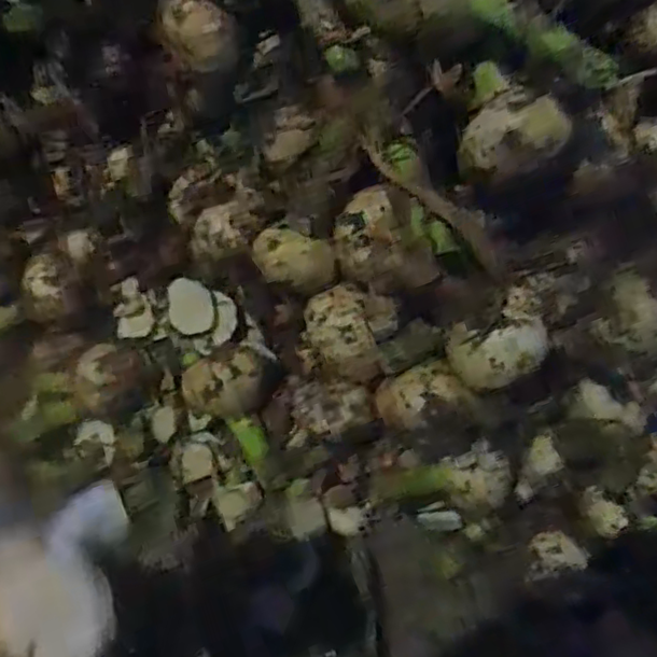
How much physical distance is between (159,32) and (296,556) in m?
0.33

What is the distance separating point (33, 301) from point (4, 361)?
63 millimetres

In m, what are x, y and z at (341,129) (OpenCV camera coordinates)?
(0.007, -0.105, 0.355)

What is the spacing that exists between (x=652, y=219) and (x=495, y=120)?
129 millimetres

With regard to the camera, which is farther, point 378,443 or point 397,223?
point 378,443

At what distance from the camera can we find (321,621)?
0.44 m

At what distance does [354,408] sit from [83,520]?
7.14 inches

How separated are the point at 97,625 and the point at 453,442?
0.25 metres

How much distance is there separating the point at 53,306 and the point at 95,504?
0.27 m

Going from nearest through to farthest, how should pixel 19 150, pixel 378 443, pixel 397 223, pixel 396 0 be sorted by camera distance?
pixel 396 0 < pixel 397 223 < pixel 378 443 < pixel 19 150

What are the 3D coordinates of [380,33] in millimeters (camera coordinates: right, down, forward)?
(25, -140, 319)

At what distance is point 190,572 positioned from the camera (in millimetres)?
450

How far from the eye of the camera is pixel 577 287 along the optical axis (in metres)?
0.37

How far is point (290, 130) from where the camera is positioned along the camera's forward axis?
37.0cm

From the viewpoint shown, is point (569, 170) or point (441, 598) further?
point (441, 598)

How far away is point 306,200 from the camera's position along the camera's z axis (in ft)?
1.21

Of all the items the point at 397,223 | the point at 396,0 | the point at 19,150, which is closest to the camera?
the point at 396,0

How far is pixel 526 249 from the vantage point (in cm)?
36.7

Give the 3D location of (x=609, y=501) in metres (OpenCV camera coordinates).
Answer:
(0.162, 0.100, 0.389)

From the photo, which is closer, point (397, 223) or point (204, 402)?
point (397, 223)

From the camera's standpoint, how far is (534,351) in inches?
13.09

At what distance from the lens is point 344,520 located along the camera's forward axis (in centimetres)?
45.3

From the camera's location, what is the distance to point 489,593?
439 millimetres
